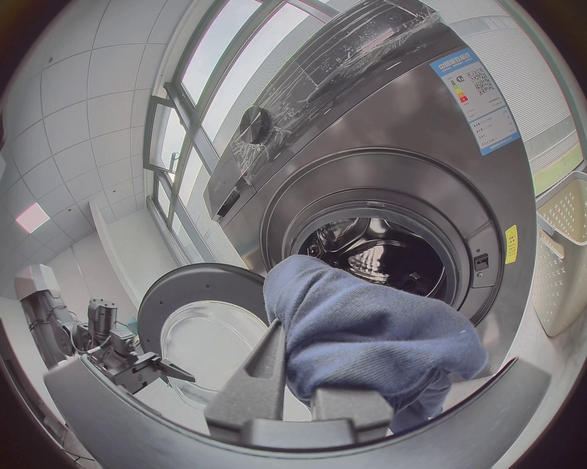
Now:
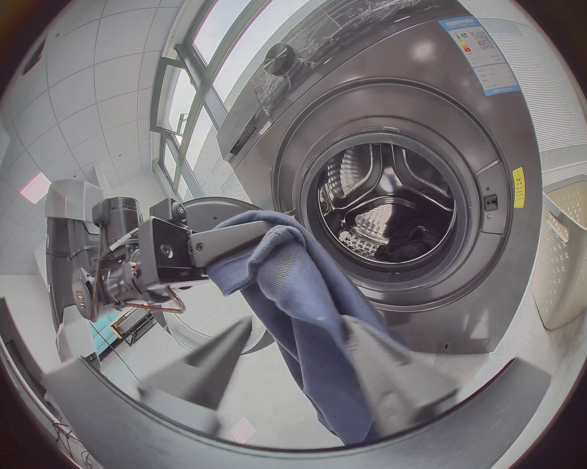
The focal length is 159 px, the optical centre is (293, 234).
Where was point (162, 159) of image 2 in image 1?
[156, 195]
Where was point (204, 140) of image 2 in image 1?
[195, 180]
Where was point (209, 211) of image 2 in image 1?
[201, 279]
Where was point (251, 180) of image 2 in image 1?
[240, 242]
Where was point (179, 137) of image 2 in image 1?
[172, 175]
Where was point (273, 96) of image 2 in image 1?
[253, 166]
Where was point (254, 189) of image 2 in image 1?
[244, 248]
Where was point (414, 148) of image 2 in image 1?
[400, 221]
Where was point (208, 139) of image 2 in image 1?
[198, 179]
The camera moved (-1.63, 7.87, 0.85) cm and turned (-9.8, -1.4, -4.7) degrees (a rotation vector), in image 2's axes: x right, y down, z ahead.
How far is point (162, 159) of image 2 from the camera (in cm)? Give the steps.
Same point in image 1: (156, 195)
Lens distortion: too large to triangulate
Depth by eye: about 278.0 cm
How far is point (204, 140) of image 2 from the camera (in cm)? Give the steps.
Same point in image 1: (195, 180)
Lens distortion: too large to triangulate
Depth by eye: about 160.9 cm
